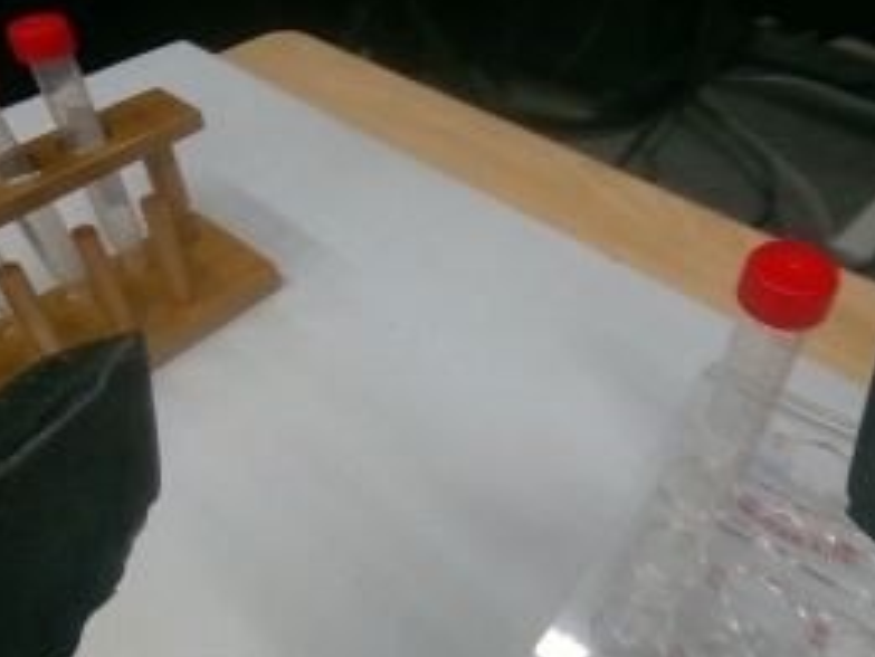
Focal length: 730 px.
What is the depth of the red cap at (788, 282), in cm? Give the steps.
True span ≈ 2.1 cm
Opposite edges: (771, 326), (803, 245)
Span in pixels = √((803 - 771)² + (326 - 245)²) = 87 px
Distance = focal length · true span / span in pixels = 730 · 2.1 / 87 = 17.6 cm
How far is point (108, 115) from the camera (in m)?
0.314
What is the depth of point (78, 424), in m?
0.071
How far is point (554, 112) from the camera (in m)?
1.609
